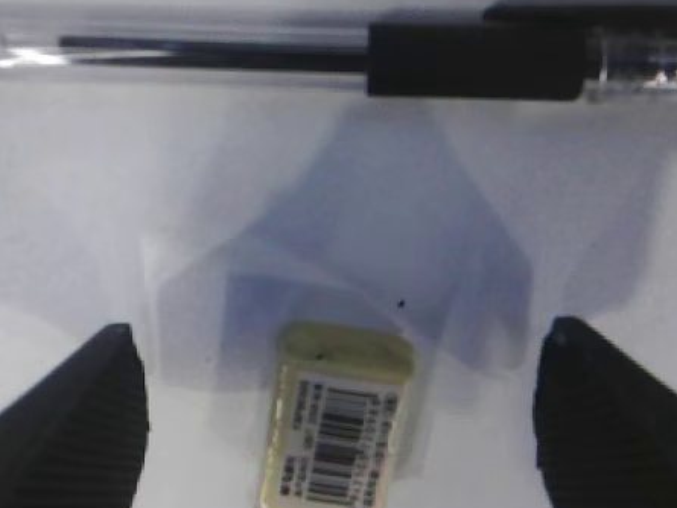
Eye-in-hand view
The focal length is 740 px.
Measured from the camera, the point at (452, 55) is 10 cm away.
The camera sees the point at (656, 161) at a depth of 11 cm.
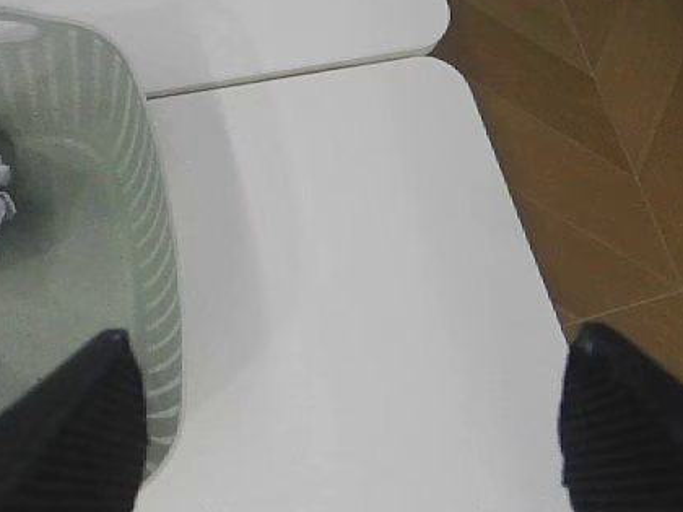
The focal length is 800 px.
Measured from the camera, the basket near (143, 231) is 40 cm away.
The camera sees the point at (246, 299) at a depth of 43 cm.
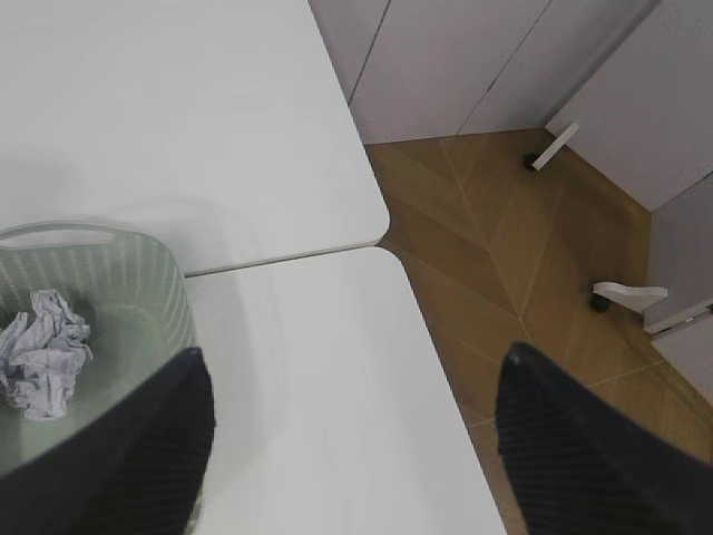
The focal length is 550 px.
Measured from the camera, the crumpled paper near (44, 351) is 36 cm away.
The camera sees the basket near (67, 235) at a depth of 36 cm.
